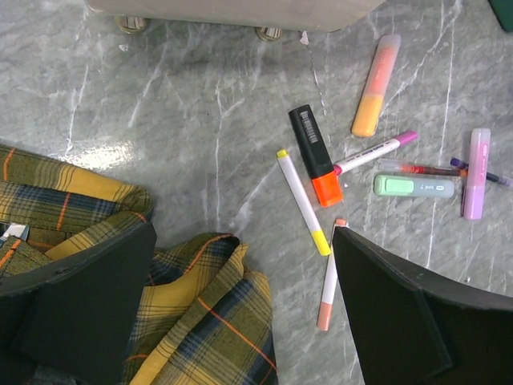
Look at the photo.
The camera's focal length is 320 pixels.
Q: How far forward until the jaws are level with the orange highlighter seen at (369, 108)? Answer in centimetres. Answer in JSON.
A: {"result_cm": 20.5}
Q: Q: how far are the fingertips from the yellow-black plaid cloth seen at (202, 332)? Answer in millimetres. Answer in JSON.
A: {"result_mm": 143}
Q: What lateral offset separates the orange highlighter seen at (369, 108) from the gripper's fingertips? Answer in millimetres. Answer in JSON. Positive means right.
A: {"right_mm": 126}
